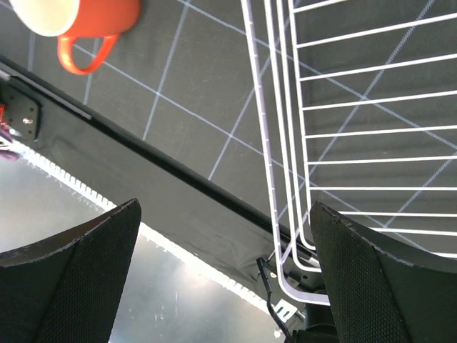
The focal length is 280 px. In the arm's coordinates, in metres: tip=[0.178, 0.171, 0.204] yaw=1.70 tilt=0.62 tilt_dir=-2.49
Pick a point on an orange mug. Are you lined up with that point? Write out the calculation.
Orange mug: pixel (70, 21)
Spot straight below the gripper: (285, 133)
Gap right in the picture ~ -0.178 m
Gap up in the picture ~ 0.110 m
Picture right, in the arm's axes = (cos(yaw), sin(yaw)) = (cos(1.70), sin(1.70)) = (-0.129, 0.992)
Picture up, in the arm's axes = (-sin(yaw), cos(yaw)) = (-0.992, -0.129)
Move = gap right * picture right + gap up * picture up = -0.178 * (-0.129, 0.992) + 0.110 * (-0.992, -0.129) = (-0.086, -0.191) m
Target = tip + move = (0.178, 0.171) + (-0.086, -0.191) = (0.092, -0.020) m
Length of the move = sqrt((-0.086)**2 + (-0.191)**2) = 0.209 m
Lined up (within 0.02 m)? 0.209 >= 0.02, so no
